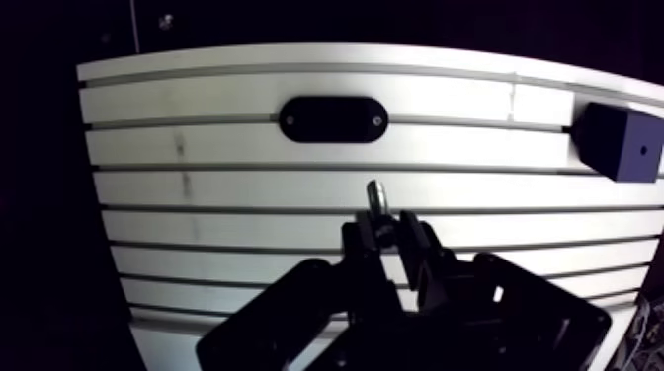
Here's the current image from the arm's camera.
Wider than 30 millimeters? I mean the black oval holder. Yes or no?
yes
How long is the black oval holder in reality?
105 millimeters
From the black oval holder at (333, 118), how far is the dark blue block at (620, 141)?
300 millimeters
